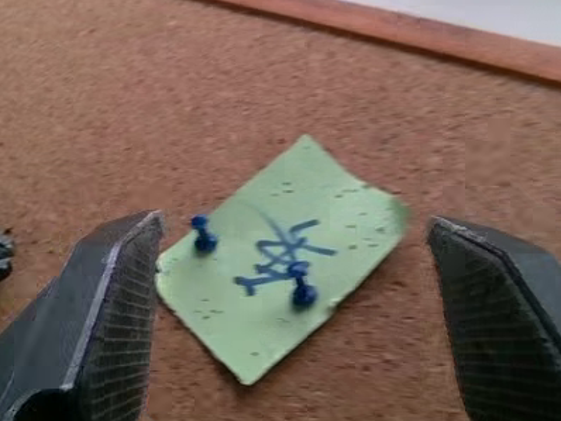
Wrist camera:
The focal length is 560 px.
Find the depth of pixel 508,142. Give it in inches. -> It's roughly 7.3 in from the lens.
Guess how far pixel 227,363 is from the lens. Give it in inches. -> Roughly 5.9 in.
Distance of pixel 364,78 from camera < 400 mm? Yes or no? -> yes
